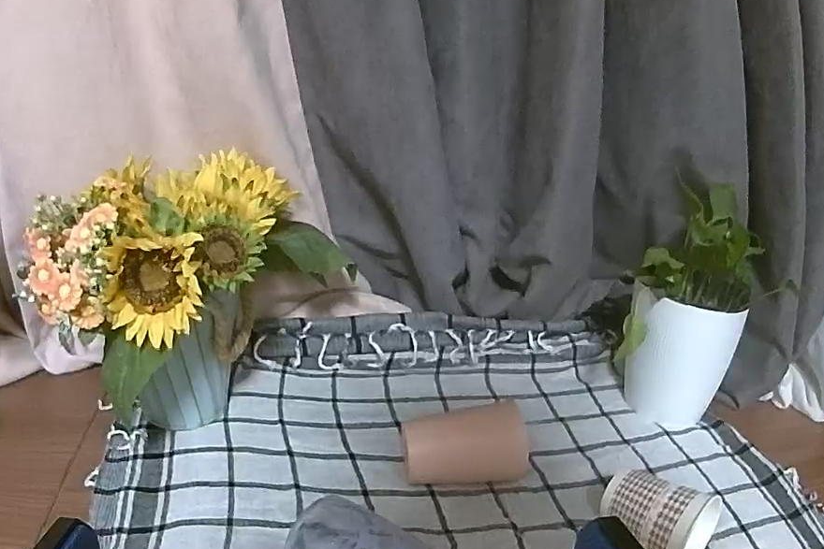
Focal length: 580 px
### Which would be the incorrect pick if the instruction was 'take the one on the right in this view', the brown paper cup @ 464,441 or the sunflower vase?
the sunflower vase

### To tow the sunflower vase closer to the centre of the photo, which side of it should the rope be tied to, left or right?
right

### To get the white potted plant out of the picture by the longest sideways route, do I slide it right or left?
left

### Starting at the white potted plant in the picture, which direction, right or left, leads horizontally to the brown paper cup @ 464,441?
left

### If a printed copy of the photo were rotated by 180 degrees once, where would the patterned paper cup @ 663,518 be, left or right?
left

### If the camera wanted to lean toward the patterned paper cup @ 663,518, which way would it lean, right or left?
right

